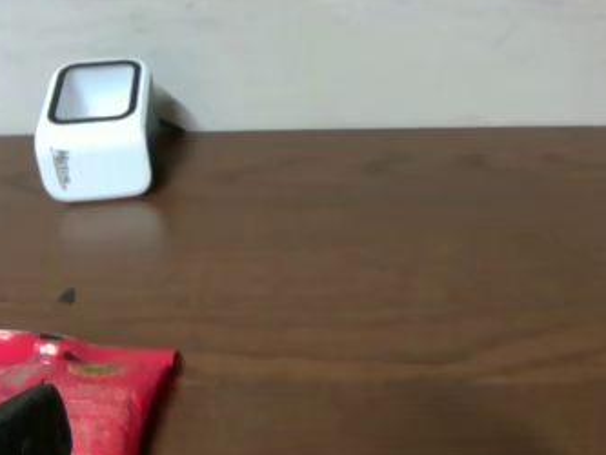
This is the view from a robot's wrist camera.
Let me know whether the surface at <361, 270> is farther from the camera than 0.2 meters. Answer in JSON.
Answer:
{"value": true}
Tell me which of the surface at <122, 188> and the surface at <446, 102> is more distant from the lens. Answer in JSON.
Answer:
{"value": "surface at <446, 102>"}
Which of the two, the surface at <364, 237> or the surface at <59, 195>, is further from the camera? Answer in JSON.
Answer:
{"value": "surface at <59, 195>"}
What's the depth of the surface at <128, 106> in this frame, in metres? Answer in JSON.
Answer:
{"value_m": 0.509}
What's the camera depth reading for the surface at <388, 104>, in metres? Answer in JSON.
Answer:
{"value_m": 0.593}
